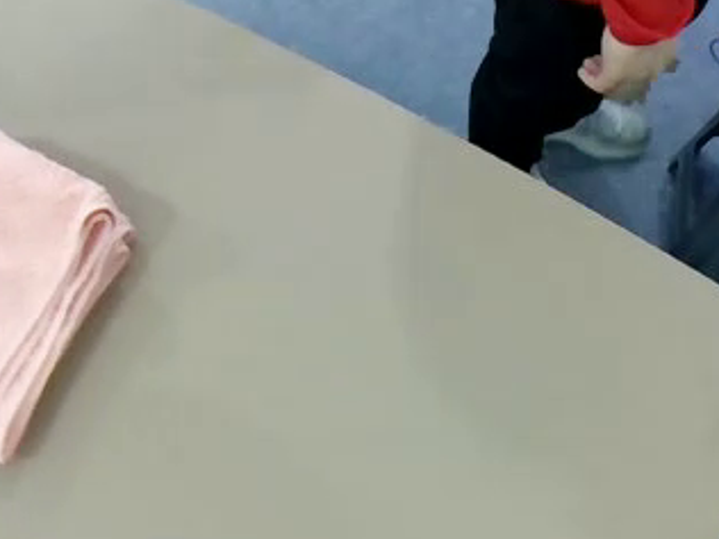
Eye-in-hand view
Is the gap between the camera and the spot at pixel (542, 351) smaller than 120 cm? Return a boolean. true
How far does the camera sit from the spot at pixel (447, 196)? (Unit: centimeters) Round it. 71
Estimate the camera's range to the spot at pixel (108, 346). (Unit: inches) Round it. 27
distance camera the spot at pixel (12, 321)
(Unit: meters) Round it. 0.63
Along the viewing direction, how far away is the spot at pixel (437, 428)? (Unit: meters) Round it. 0.64
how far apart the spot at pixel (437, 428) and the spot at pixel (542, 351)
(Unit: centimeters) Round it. 11
